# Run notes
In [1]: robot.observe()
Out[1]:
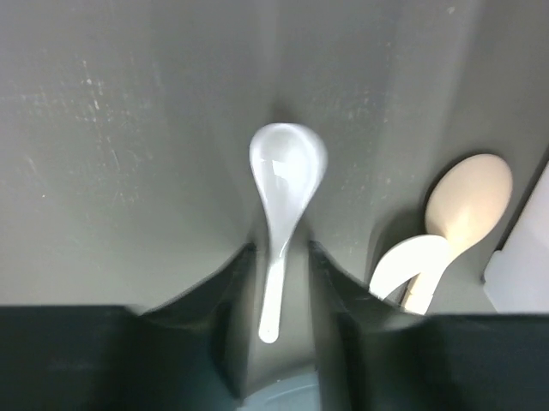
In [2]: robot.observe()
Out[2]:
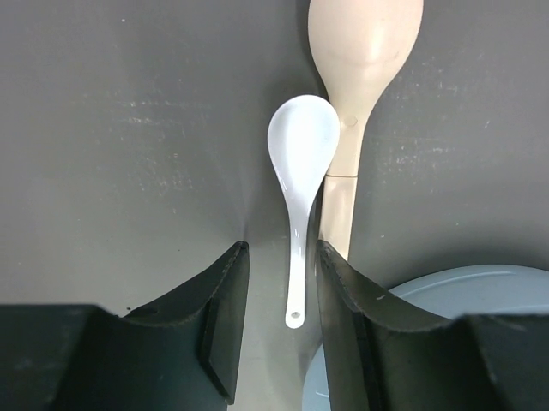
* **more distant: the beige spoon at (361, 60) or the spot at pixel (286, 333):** The spot at pixel (286, 333)
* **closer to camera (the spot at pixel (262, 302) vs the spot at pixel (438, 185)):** The spot at pixel (438, 185)
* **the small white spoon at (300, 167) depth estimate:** 12.5 cm
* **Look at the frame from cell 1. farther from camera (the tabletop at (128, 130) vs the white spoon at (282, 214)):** The white spoon
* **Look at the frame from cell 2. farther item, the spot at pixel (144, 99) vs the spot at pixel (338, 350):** The spot at pixel (144, 99)
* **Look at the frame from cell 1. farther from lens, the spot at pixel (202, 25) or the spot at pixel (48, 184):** The spot at pixel (48, 184)
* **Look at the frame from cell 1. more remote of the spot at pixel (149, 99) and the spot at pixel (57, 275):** The spot at pixel (57, 275)
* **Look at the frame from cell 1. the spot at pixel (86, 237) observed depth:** 14.1 cm
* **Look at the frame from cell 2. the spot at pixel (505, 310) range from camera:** 13.5 cm
